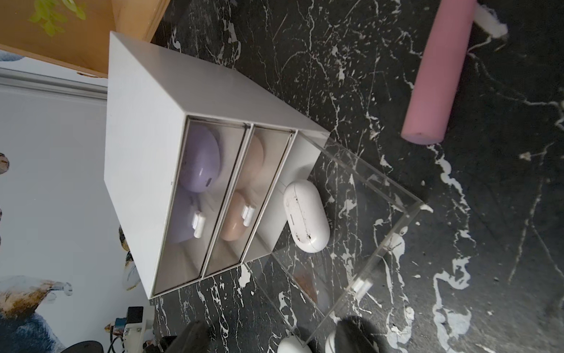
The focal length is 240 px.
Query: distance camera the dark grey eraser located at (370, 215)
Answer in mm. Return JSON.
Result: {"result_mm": null}
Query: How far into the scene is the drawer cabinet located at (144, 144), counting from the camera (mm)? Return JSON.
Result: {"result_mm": 181}
